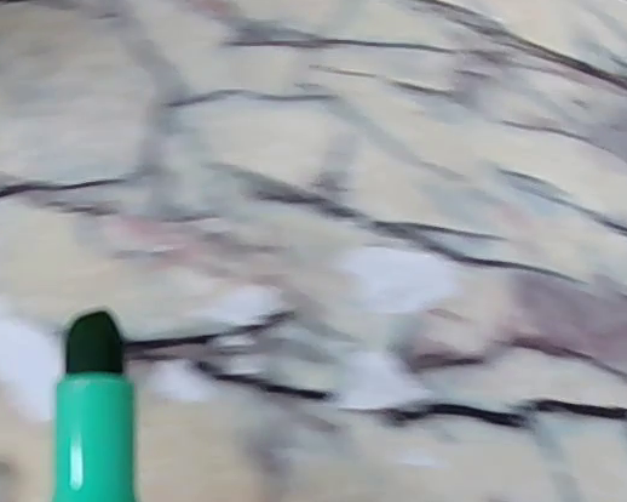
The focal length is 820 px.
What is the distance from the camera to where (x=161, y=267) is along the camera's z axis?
247mm

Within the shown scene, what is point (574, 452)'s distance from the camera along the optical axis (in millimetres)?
219

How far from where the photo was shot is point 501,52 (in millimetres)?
317

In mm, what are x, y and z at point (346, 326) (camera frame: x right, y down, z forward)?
(10, 22, 238)

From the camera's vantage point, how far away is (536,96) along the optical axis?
0.30m

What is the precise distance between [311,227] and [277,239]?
1.2 centimetres

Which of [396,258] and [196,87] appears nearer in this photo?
[396,258]

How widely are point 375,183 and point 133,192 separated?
0.08m

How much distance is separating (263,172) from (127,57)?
80mm

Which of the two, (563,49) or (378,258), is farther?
(563,49)

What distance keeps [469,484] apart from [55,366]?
0.12 metres

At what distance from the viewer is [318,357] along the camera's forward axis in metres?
0.23

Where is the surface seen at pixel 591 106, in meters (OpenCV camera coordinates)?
(0.113, -0.060, 0.304)

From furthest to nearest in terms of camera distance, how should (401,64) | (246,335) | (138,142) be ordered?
(401,64)
(138,142)
(246,335)

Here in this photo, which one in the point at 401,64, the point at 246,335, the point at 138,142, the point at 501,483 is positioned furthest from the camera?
the point at 401,64

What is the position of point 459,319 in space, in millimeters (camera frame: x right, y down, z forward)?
(44, 19, 242)

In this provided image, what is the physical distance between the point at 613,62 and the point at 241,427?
0.23m

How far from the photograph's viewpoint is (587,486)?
0.699 feet

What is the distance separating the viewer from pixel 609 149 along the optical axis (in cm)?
29.0

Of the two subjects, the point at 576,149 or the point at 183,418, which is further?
the point at 576,149

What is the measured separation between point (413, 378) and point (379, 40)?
0.15m

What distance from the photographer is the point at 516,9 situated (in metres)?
0.34

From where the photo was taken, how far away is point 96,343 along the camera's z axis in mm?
74
